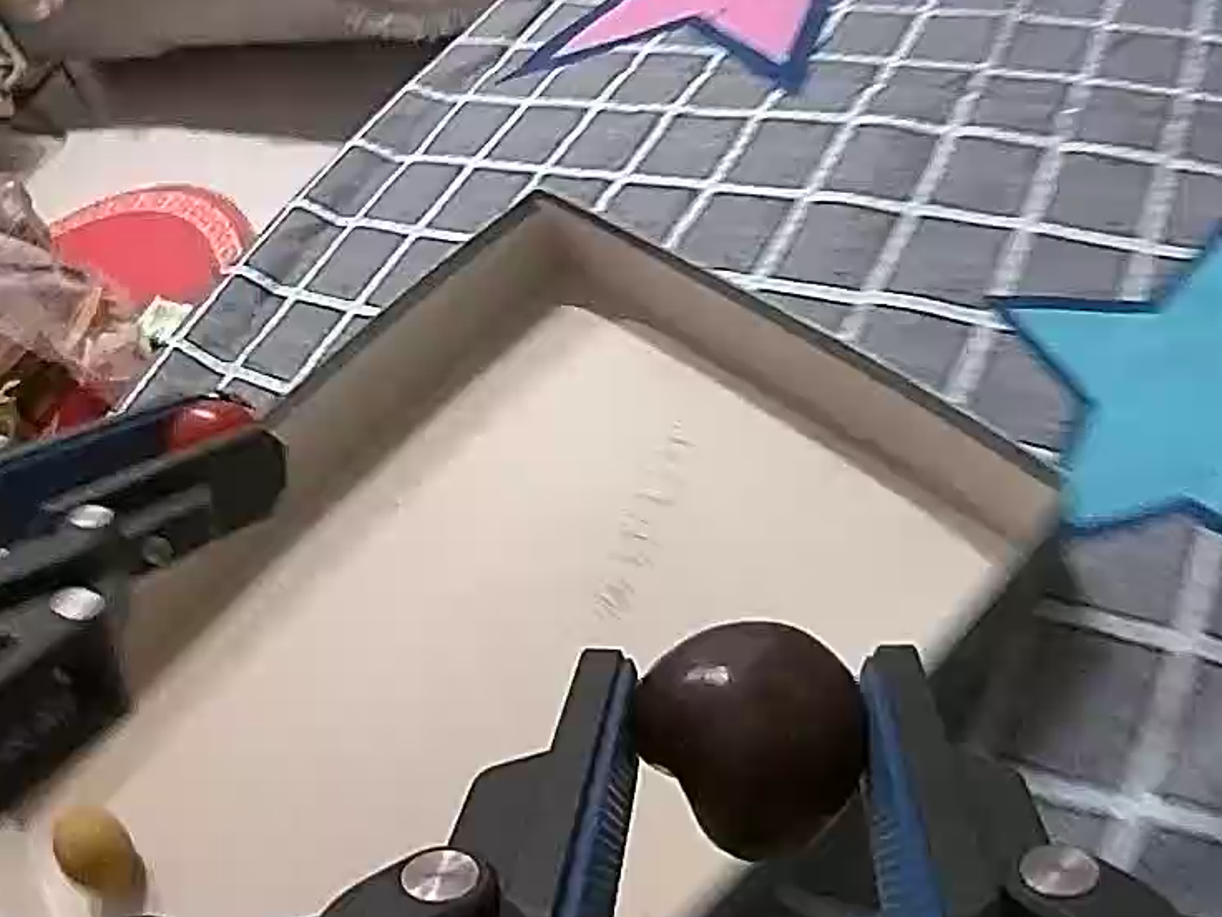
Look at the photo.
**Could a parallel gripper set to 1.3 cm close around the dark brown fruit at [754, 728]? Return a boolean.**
false

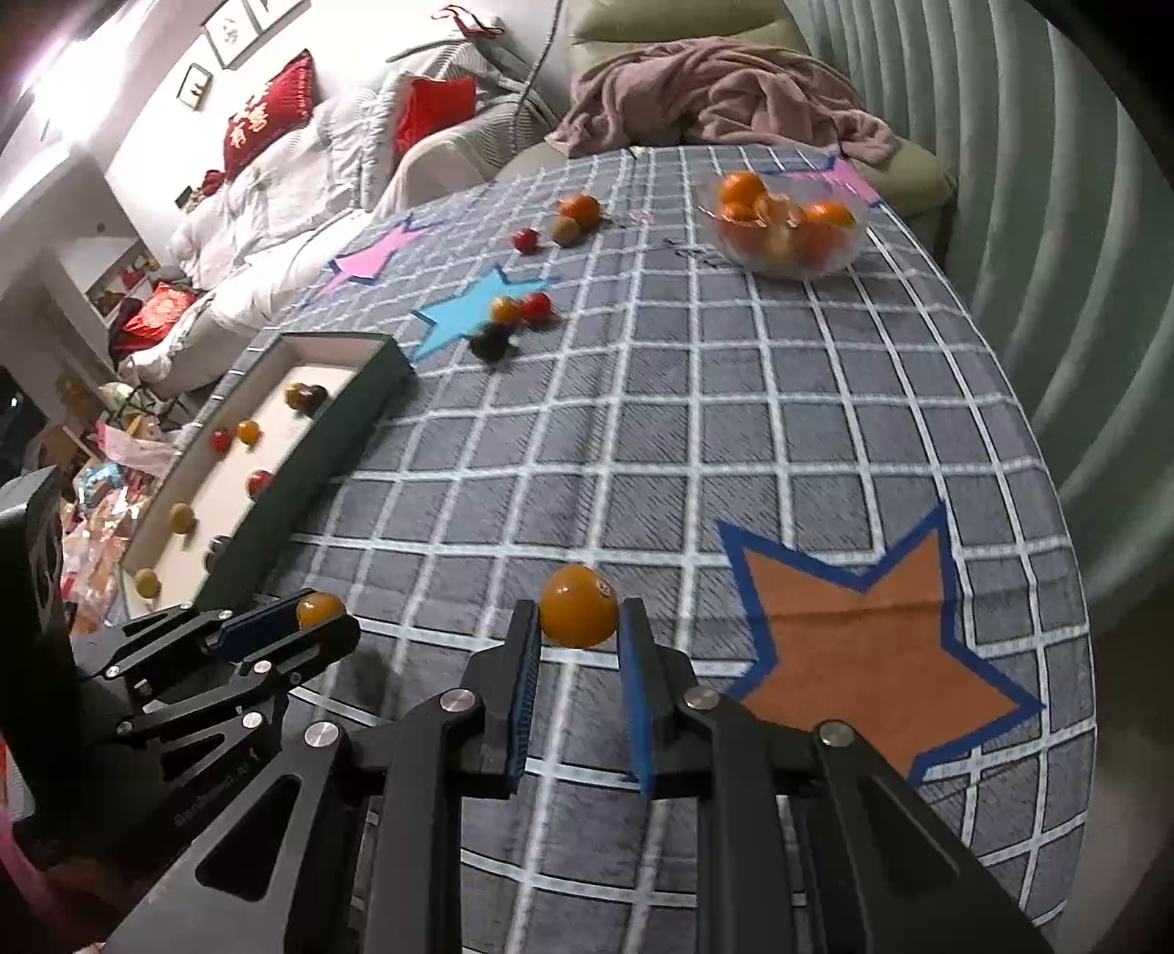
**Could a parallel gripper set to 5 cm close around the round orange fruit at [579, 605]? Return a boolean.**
true

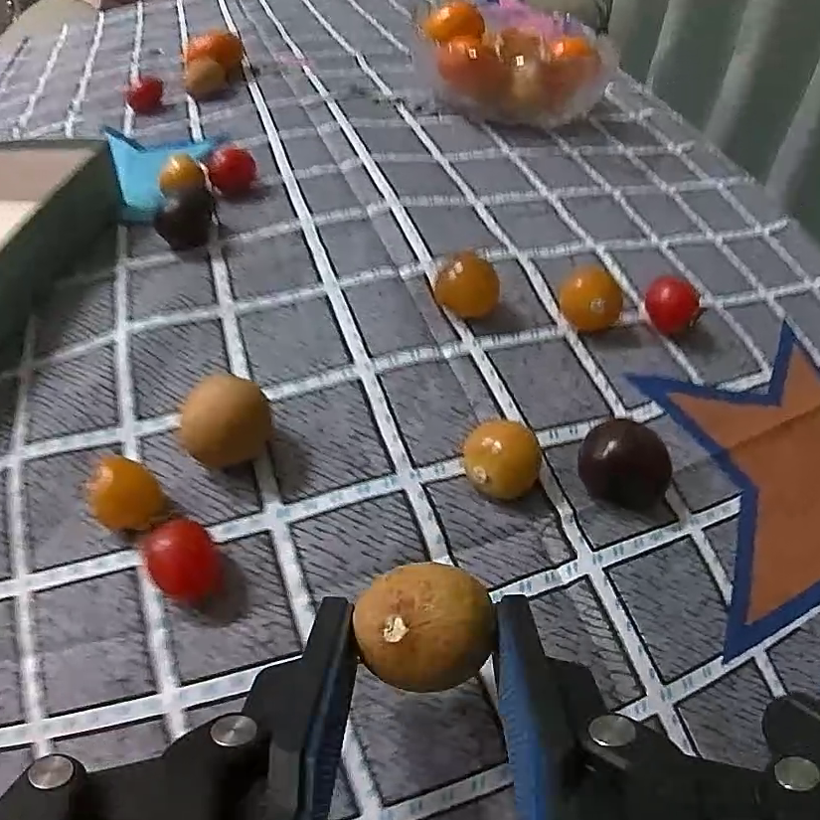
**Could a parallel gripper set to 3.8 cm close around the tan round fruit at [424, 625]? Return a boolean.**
true

